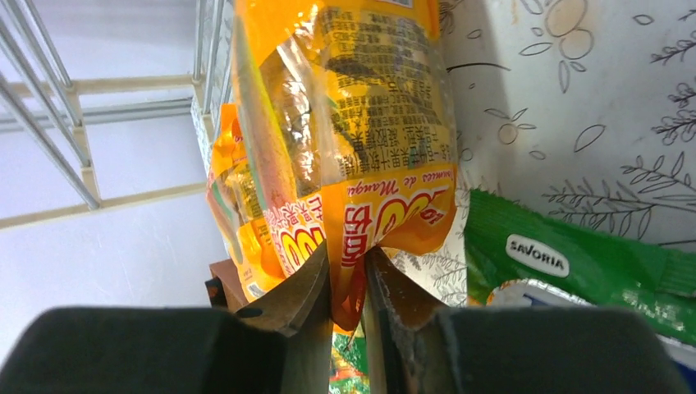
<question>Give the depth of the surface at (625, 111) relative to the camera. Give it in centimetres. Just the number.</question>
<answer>10.2</answer>
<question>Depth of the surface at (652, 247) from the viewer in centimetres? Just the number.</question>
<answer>9.3</answer>
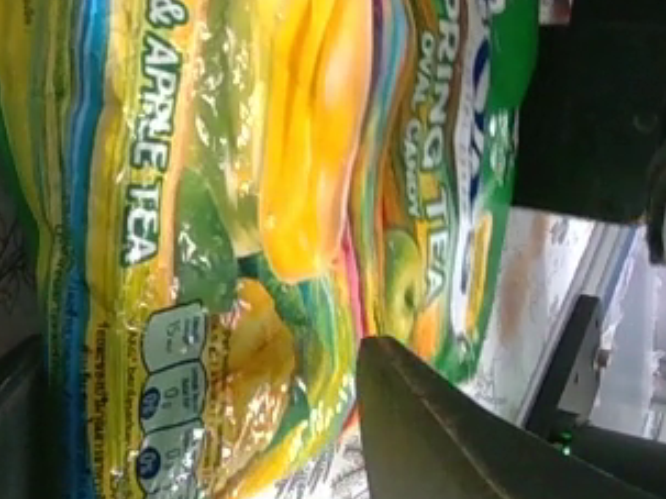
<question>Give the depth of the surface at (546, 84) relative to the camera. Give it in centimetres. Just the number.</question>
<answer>25.1</answer>
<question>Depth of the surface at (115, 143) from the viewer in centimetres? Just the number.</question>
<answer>11.5</answer>
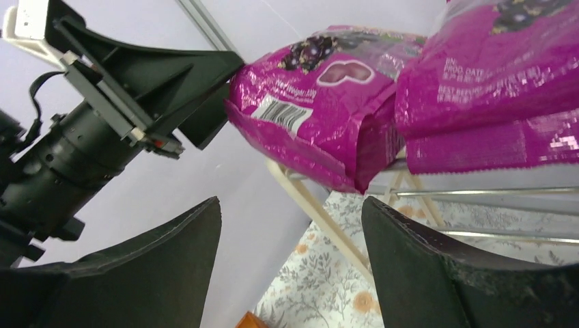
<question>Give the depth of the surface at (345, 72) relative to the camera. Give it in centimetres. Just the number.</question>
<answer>18.1</answer>
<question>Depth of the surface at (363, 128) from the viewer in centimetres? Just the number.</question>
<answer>15.6</answer>
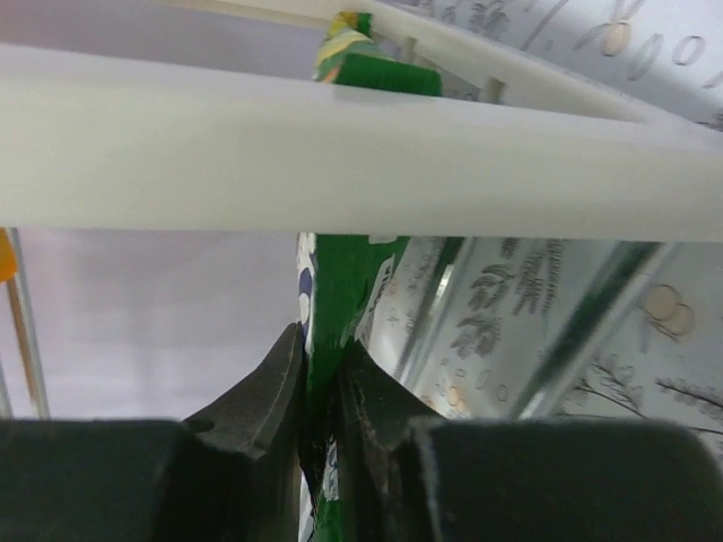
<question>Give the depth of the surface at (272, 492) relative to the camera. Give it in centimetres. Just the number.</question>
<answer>6.5</answer>
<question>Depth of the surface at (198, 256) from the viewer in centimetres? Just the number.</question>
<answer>35.5</answer>
